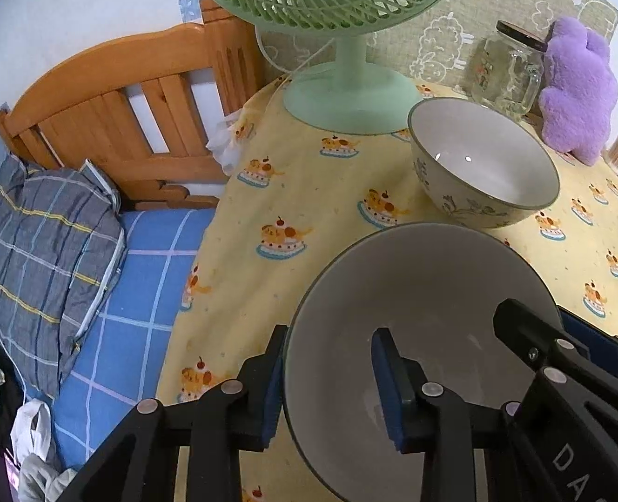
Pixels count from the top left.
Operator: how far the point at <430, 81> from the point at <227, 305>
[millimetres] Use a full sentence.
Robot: A string stretched from the point at <430, 81> to the point at <227, 305> would measure 423mm.
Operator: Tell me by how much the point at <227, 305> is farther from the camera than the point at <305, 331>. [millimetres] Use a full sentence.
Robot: Along the depth axis, the point at <227, 305> lies beyond the point at <305, 331> by 81mm.
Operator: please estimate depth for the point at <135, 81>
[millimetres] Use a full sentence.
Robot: From the viewpoint of this photo, the point at <135, 81> is 387mm away.
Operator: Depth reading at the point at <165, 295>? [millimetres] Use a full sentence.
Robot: Seen from the camera, the point at <165, 295> lies at a depth of 506mm.
